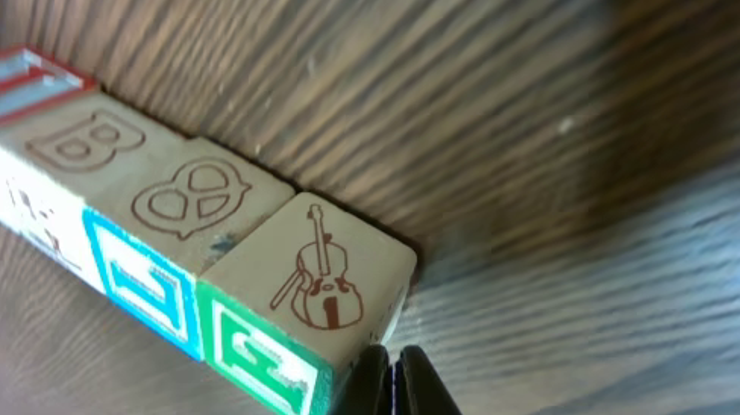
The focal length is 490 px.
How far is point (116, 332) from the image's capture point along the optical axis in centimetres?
22.4

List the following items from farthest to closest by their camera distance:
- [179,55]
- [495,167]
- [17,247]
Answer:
1. [17,247]
2. [179,55]
3. [495,167]

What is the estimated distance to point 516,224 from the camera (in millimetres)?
87

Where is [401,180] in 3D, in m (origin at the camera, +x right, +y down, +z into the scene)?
(0.006, -0.005, 0.095)

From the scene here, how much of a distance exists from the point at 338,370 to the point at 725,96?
71 mm

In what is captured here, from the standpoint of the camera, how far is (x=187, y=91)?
111mm

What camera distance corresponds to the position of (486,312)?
0.10m

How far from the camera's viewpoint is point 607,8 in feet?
0.20

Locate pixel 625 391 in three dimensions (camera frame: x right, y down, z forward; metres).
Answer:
(0.051, 0.036, 0.096)

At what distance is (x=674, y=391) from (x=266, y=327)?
3.00 inches

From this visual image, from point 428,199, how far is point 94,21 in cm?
8.7

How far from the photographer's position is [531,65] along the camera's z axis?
70 mm

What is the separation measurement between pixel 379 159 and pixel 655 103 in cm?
4.8

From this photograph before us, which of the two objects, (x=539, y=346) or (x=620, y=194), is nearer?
(x=620, y=194)

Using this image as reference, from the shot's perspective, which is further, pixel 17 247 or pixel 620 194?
pixel 17 247

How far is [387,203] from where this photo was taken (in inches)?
3.93

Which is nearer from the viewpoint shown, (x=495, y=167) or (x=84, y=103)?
(x=495, y=167)

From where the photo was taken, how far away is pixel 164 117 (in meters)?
0.12

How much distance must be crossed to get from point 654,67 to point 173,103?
0.325 feet

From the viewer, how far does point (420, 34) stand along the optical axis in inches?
3.00

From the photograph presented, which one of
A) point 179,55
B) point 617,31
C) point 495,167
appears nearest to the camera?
point 617,31

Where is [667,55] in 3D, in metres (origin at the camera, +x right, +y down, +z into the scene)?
(0.038, -0.020, 0.061)

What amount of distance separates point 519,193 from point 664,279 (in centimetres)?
2.7
